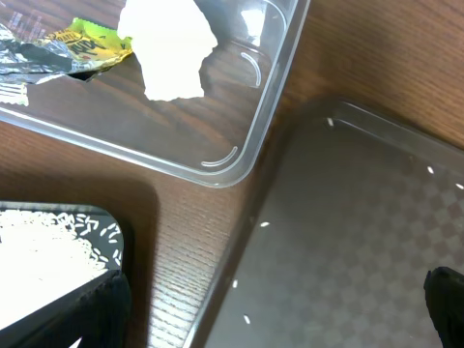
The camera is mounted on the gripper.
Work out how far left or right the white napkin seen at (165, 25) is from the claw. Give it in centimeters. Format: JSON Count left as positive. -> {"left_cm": 8.0}
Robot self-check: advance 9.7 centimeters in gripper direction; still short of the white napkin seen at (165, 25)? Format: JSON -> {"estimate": true}
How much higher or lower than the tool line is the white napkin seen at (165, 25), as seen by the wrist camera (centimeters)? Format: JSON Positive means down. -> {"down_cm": -7.0}
